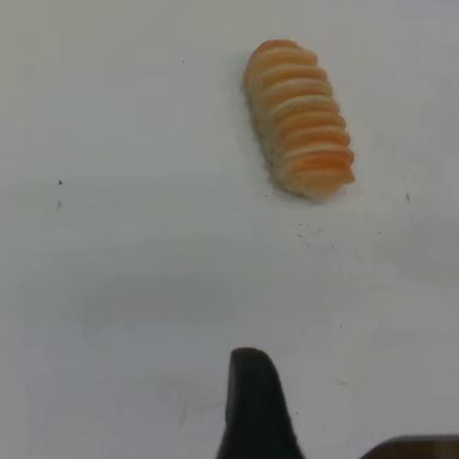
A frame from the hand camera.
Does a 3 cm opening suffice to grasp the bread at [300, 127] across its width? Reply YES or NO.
NO
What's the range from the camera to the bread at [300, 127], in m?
About 0.471 m from the camera.
